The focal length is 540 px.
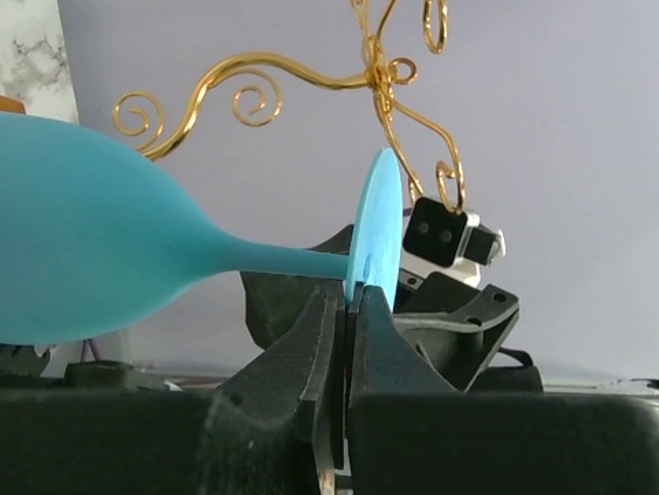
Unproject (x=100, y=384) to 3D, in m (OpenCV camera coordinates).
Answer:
(-0.191, 0.114, 0.469)

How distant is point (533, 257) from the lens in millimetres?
733

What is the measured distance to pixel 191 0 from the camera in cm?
58.5

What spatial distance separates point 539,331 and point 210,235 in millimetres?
760

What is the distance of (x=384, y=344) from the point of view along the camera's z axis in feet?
0.32

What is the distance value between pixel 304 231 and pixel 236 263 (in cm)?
58.8

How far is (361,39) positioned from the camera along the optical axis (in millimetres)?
592

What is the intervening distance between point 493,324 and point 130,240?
0.21 metres

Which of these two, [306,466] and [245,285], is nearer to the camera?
[306,466]

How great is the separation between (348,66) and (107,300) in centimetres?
53.1

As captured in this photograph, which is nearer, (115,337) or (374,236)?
(374,236)

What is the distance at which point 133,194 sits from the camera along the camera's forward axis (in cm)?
13.4

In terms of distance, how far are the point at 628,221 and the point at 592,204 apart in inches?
2.33

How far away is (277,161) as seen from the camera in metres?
0.68

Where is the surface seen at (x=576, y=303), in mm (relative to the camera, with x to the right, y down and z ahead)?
(366, 84, 771)

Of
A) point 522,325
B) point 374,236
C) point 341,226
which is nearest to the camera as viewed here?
point 374,236

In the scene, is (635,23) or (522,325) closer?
(635,23)

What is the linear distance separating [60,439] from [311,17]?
0.61m

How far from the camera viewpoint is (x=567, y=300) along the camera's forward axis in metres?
0.77

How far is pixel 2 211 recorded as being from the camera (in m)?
0.12

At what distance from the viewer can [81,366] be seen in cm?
47.5

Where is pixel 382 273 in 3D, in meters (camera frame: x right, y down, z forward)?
(0.017, 0.008, 0.172)

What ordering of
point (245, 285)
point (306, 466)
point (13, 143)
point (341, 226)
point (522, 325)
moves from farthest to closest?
point (522, 325), point (341, 226), point (245, 285), point (13, 143), point (306, 466)
